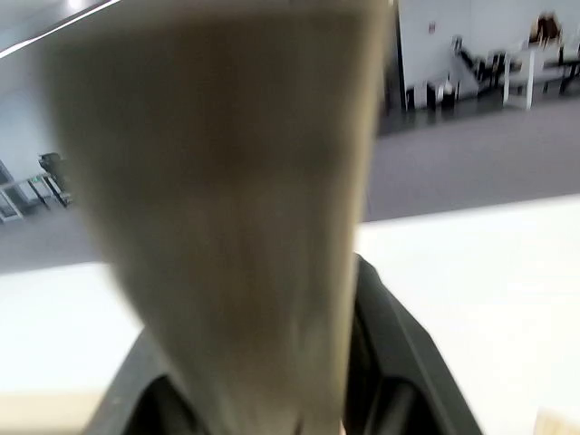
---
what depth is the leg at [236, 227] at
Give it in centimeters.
4.8
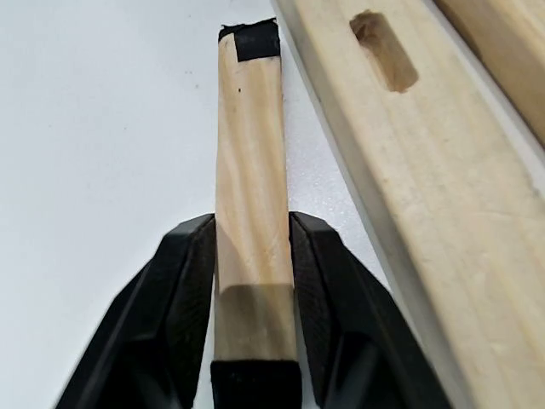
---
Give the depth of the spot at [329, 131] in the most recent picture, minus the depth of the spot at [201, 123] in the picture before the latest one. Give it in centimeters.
6.1
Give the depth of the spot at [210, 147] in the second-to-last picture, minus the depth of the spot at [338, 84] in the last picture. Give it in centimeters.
-4.3
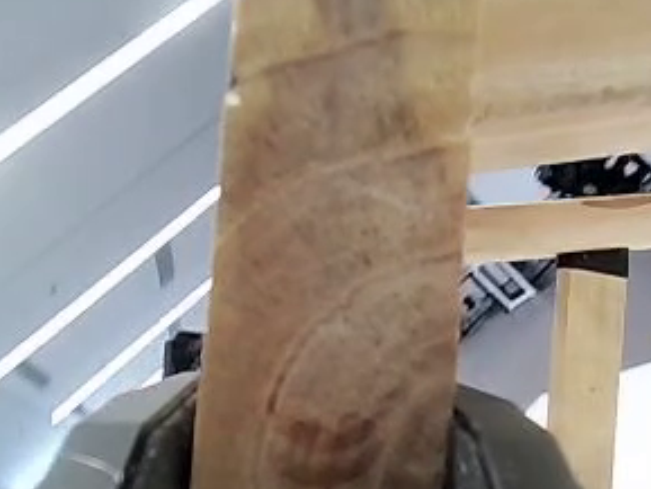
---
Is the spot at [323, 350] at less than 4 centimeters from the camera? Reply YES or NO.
NO
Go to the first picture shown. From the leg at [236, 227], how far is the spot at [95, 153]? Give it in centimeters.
2.4
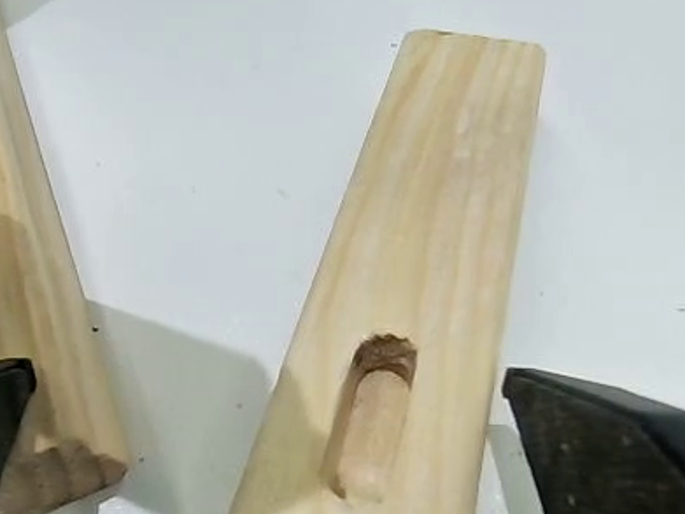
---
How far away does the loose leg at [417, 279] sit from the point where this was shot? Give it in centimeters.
10.5
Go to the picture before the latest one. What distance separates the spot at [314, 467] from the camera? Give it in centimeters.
7.6
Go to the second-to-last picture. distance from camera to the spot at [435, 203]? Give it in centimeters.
8.4
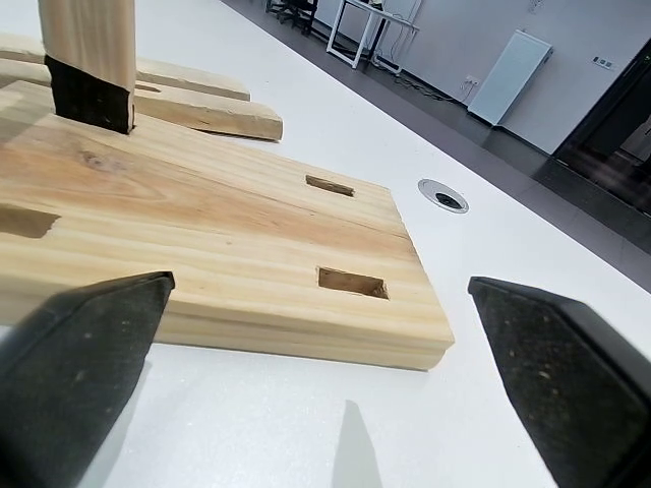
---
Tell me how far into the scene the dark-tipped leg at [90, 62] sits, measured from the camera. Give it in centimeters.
14.2
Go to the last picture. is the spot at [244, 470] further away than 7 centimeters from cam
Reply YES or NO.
YES
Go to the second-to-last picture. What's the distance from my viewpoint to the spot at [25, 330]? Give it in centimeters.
9.8
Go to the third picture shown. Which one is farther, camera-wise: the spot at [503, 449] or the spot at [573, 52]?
spot at [573, 52]
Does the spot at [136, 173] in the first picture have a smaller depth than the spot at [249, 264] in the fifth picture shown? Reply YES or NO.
YES
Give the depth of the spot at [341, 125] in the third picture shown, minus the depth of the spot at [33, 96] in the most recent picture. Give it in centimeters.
-7.5
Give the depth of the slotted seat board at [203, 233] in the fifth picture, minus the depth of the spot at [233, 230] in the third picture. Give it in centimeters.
4.9
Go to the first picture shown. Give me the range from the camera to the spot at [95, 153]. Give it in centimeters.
4.2
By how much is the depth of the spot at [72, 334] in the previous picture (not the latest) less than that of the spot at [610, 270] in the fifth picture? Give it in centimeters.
24.0
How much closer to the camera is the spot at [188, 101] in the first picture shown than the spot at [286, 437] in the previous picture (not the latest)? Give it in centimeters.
4.3
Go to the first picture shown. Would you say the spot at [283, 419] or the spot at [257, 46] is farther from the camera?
spot at [283, 419]
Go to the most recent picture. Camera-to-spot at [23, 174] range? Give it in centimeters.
12.0
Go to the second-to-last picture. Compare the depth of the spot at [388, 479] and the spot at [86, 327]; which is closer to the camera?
spot at [388, 479]
